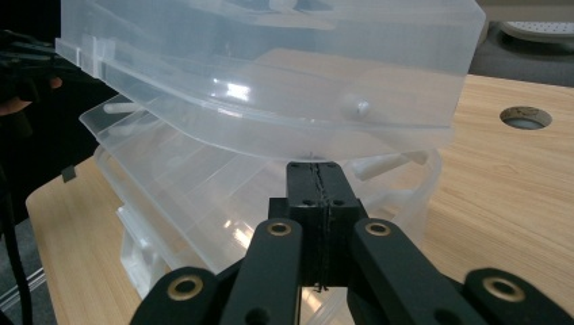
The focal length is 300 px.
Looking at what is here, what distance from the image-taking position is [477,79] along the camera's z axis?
433 mm

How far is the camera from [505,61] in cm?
141.9

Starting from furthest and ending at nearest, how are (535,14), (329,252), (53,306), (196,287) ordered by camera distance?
(535,14), (53,306), (329,252), (196,287)

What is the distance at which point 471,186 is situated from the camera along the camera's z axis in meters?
0.301

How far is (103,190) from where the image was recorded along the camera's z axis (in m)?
0.452

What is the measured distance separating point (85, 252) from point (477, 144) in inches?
19.19

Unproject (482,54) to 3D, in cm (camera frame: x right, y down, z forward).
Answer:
(102.0, -55.9, 151.9)

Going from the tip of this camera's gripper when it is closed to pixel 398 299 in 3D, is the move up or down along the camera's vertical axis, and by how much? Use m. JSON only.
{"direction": "down", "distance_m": 0.018}

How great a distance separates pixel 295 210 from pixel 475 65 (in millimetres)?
1739

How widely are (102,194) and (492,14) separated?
1431 millimetres

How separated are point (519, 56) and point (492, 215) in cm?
159.3

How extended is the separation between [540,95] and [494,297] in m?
0.444

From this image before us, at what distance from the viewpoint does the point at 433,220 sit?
0.282 m

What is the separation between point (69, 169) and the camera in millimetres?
527

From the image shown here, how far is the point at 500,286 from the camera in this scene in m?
0.058

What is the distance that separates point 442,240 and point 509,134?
173 mm

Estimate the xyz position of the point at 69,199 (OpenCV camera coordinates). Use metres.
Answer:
(-0.339, 0.059, 0.456)

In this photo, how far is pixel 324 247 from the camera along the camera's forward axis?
3.31 inches

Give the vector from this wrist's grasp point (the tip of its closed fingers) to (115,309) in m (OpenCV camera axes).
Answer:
(-0.178, 0.140, 0.177)

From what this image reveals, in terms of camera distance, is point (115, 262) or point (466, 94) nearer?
point (115, 262)

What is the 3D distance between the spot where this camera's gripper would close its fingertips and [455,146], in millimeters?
302

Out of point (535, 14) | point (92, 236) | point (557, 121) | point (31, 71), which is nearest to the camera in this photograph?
point (31, 71)

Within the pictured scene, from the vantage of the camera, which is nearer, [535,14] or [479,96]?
[479,96]

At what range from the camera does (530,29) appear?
1.398 metres

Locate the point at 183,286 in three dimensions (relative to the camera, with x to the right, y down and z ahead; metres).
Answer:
(-0.021, 0.025, 0.060)

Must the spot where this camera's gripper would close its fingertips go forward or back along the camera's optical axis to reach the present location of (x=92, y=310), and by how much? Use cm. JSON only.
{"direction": "forward", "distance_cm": 18.2}

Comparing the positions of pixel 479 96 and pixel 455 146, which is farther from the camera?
pixel 479 96
